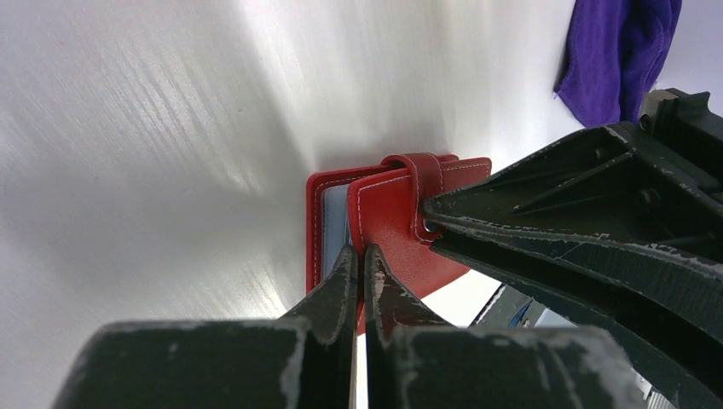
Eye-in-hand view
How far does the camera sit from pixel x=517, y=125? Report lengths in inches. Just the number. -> 10.3
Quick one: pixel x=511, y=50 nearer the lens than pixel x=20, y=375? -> no
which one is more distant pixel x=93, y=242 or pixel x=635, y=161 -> pixel x=635, y=161
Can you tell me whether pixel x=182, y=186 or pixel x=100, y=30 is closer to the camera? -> pixel x=100, y=30
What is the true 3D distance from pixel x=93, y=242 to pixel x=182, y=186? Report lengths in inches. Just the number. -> 1.1
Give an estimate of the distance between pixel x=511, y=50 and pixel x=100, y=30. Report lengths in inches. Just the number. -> 8.5
